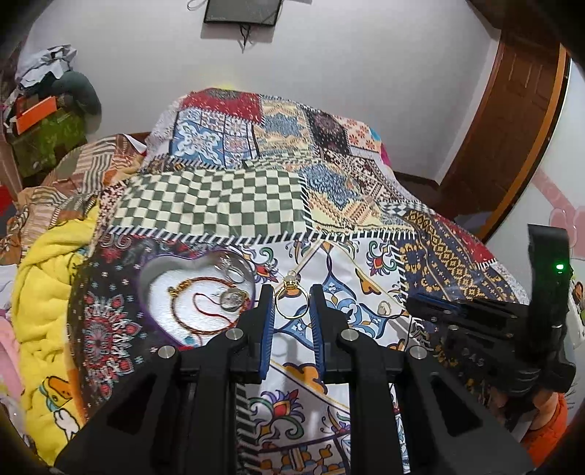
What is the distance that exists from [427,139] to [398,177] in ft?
1.573

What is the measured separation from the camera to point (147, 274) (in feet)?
0.508

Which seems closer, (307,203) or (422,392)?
(422,392)

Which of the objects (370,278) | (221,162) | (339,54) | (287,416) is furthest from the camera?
(339,54)

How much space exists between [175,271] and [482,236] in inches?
58.42

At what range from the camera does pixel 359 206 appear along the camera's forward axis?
31.6cm

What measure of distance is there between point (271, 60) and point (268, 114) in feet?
2.570

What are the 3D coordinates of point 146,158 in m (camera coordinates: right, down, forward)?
(-0.346, -0.182, 0.425)

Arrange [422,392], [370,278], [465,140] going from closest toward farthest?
[422,392], [370,278], [465,140]

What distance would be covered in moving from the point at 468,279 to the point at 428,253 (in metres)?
0.075

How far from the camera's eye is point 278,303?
0.203m

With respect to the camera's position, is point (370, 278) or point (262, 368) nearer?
point (262, 368)

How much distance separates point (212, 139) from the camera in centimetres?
47.9

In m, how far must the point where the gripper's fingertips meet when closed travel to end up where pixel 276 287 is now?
0.090

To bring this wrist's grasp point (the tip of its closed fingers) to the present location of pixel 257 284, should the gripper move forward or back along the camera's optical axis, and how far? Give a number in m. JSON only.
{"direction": "forward", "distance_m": 0.085}

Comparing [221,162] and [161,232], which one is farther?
[221,162]

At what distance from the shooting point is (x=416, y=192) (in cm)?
186.0

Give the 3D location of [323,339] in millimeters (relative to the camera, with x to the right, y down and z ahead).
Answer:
(11, 40, 78)

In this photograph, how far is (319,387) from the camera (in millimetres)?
150

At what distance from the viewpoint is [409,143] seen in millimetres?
1649

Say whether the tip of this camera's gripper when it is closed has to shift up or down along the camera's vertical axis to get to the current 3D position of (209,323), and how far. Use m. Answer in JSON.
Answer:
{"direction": "down", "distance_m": 0.032}

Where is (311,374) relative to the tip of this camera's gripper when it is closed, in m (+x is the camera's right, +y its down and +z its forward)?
(0.015, 0.078, 0.027)

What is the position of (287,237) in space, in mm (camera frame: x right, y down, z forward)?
(-7, 2, 244)

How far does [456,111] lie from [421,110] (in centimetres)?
46.5

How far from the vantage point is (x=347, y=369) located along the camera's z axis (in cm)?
6.5

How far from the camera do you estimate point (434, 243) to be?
11.80 inches

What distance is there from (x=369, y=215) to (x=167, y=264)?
0.258 metres
